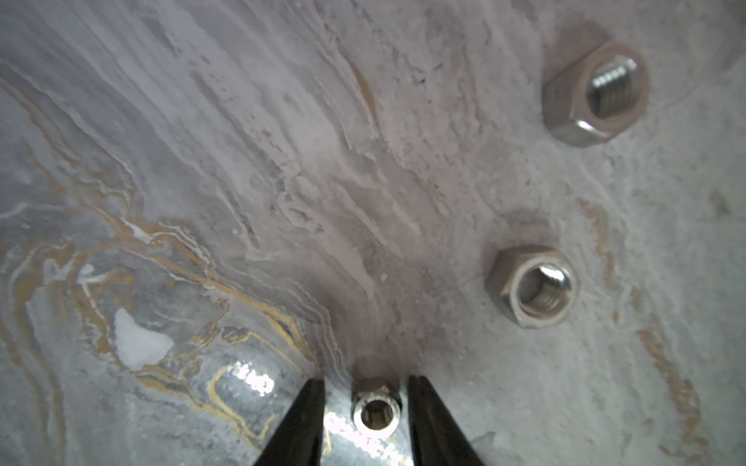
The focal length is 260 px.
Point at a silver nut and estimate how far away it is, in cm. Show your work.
Location: (377, 411)
Endpoints: (353, 409), (400, 409)
Apparent size = 400 - 353 = 47 px
True size: about 1.7 cm
Depth = focal length * true size / apparent size = 260 * 1.7 / 47 = 9.4 cm
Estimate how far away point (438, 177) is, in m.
0.089
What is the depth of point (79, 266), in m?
0.089
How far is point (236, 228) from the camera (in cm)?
8.9
